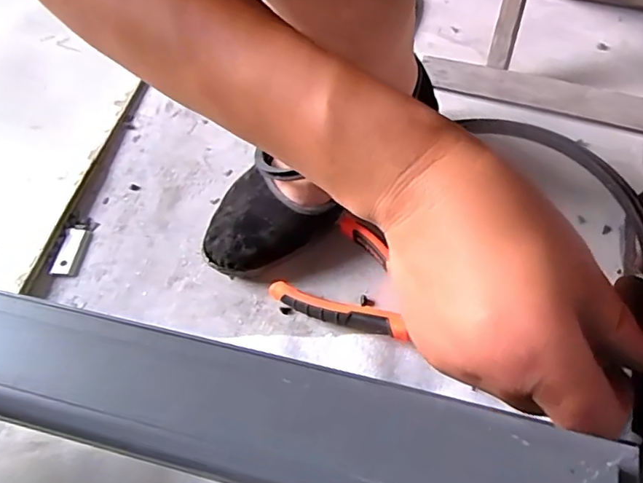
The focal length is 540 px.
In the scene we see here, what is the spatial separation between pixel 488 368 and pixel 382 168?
82 millimetres

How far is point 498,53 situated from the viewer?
52.3 centimetres

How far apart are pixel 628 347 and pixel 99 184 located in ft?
1.587

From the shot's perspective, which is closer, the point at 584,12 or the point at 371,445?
the point at 371,445

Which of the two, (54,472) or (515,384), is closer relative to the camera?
(515,384)

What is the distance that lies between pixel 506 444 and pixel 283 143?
0.456 ft

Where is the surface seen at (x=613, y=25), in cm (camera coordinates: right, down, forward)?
(33.5, -24.9, 59.0)

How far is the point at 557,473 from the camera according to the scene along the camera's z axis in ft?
0.487

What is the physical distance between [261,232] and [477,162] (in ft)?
0.874

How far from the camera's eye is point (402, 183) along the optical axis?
0.659ft

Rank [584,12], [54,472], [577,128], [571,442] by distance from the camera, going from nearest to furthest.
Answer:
[571,442], [54,472], [577,128], [584,12]

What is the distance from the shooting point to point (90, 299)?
46.8 cm

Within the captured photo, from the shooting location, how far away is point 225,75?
21.9 centimetres

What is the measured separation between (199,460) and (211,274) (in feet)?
0.967

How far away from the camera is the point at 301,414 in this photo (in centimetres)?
17.2

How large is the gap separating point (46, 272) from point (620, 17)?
0.654m

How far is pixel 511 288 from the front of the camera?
0.583ft

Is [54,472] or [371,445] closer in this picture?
[371,445]

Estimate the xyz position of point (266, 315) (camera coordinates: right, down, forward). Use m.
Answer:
(-0.042, 0.059, 0.435)

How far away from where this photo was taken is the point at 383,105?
20.0cm

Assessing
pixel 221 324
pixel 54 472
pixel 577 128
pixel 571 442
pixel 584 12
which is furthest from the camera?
pixel 584 12

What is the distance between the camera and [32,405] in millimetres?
196

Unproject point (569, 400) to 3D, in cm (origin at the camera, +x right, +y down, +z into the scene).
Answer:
(8.5, 5.4, 17.6)
